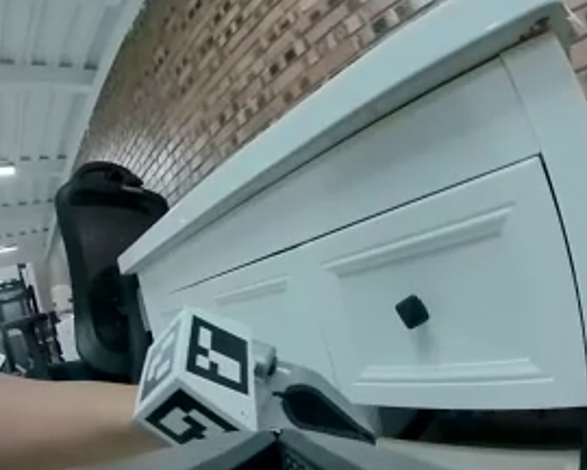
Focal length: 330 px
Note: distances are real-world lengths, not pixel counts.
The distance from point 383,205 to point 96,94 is 323.3 cm.
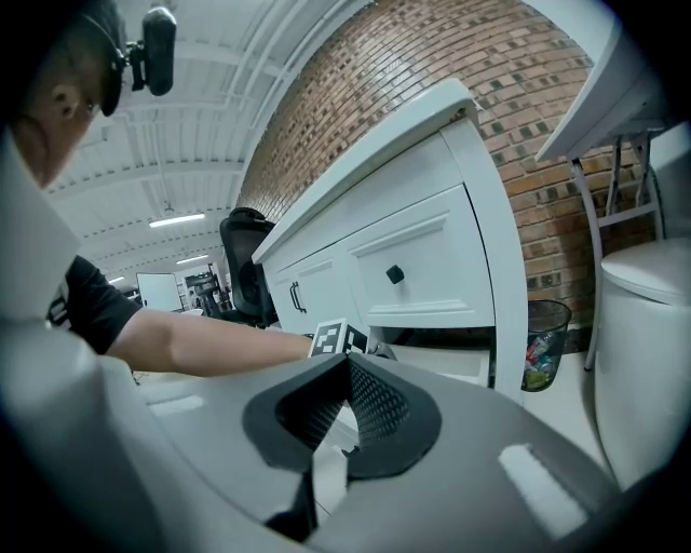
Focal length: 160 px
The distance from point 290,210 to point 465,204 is 42.7 cm.
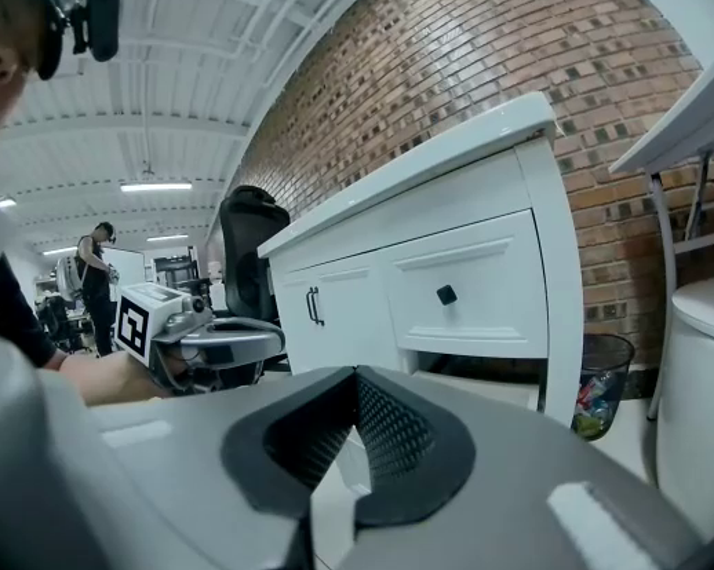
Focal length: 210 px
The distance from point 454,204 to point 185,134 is 394.1 cm.
